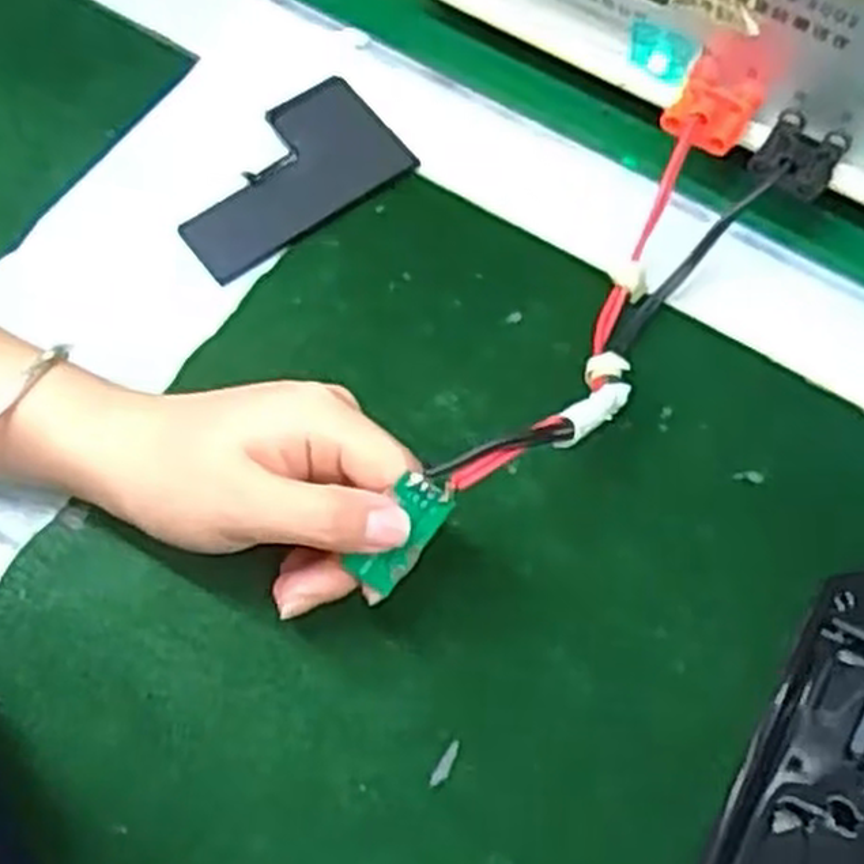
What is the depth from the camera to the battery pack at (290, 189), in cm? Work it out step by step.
Edges: (181, 240), (379, 119)
Physical span across the line of sight ≈ 9.5 cm
Span in pixels = √((379 - 181)² + (240 - 119)²) = 232 px
Focal length ≈ 1060 px
Depth = focal length · physical span / span in pixels = 1060 · 9.5 / 232 = 43.4 cm
